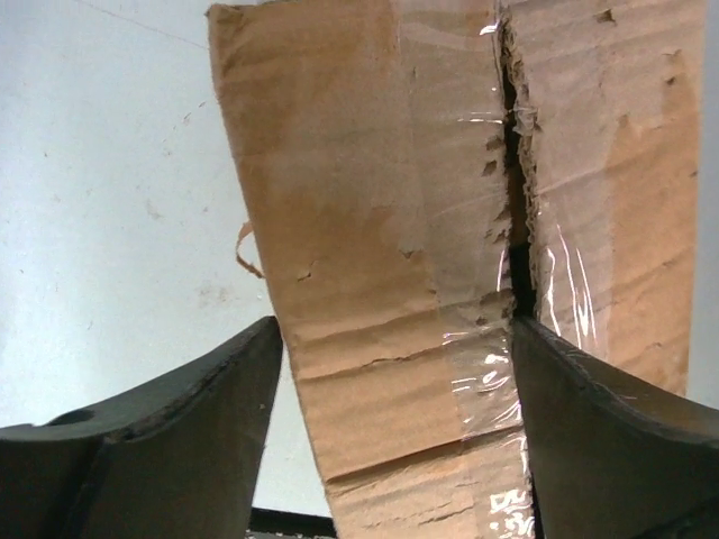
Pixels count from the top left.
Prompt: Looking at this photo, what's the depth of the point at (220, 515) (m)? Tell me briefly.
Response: The point at (220, 515) sits about 0.100 m away.

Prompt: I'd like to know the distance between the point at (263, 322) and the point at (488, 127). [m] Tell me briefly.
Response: The distance is about 0.081 m.

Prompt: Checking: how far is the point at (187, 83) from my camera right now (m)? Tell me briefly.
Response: 0.296 m from the camera.

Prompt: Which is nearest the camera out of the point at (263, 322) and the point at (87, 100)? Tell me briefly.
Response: the point at (263, 322)

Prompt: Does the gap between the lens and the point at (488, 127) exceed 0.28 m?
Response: No.

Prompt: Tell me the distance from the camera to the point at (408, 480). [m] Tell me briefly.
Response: The point at (408, 480) sits about 0.150 m away.

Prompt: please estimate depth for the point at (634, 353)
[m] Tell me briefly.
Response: That's 0.154 m.

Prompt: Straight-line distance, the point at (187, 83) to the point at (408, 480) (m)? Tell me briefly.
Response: Roughly 0.257 m.

